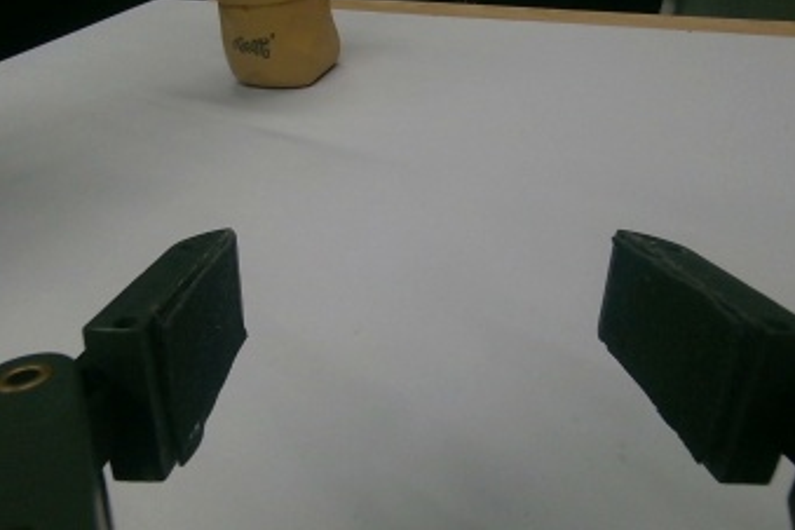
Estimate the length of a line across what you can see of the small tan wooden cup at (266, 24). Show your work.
True span ≈ 7.7 cm
Edge pixels: (222, 34), (330, 12)
Span in the image = √((330 - 222)² + (34 - 12)²) = 110 px
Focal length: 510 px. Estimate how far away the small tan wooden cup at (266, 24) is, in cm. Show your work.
Depth = focal length · true span / span in the image = 510 · 7.7 / 110 = 35.7 cm
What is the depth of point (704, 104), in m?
0.273
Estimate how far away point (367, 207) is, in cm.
24.2
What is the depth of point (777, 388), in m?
0.069
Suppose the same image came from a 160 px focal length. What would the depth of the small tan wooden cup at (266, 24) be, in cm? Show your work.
Depth = focal length · true span / span in the image = 160 · 7.7 / 110 = 11.2 cm
